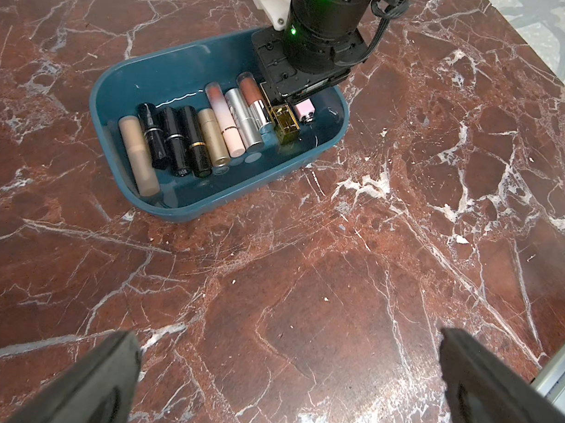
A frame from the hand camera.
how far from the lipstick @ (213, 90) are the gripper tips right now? 0.324 m
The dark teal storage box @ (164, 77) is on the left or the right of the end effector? left
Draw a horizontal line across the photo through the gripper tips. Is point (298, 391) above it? no
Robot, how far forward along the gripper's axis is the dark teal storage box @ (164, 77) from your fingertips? 0.291 m
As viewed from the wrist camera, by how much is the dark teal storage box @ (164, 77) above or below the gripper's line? 0.019 m up
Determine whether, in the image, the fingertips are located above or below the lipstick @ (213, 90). below
